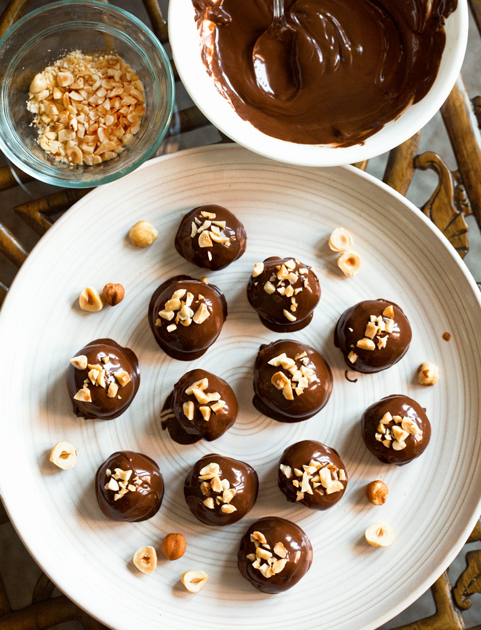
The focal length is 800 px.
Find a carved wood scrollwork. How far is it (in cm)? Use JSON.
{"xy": [446, 202], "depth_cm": 42.6}
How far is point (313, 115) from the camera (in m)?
0.38
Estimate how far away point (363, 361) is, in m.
0.40
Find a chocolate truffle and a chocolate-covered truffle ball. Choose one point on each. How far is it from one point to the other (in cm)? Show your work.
Chocolate truffle: pixel (186, 316), depth ≈ 38.4 cm
Chocolate-covered truffle ball: pixel (103, 379), depth ≈ 38.5 cm
Difference across the image ≈ 5.1 cm
Depth difference = 38.5 − 38.4 = 0.1 cm
Total distance = √(difference across the image² + depth difference²) = √(5.1² + 0.1²) = 5.1 cm
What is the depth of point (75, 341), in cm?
40.6
